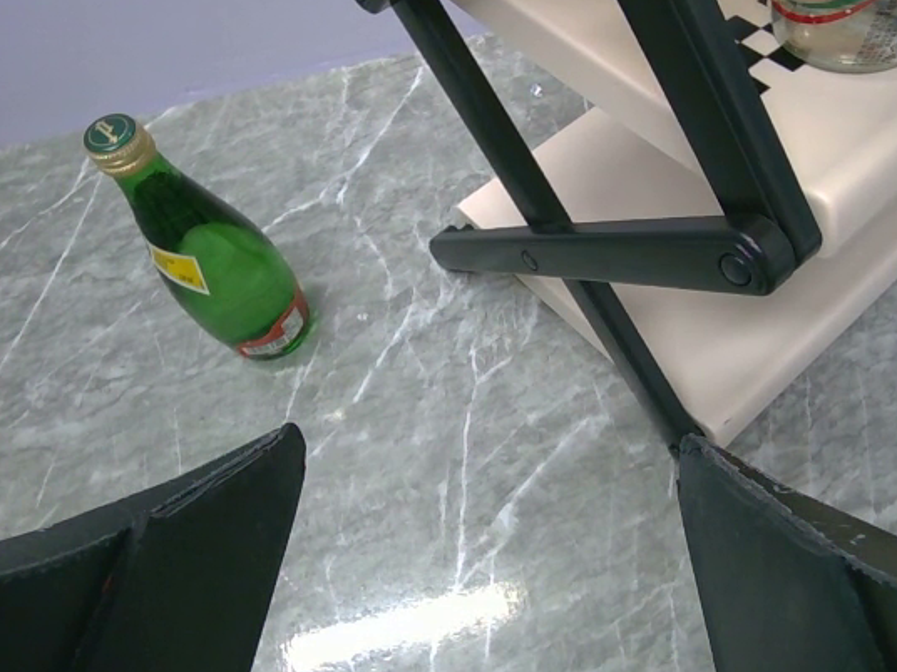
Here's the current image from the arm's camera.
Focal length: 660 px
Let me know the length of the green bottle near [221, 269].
180 millimetres.

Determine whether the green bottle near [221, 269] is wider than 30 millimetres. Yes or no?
Yes.

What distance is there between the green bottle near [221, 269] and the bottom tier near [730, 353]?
308 millimetres.

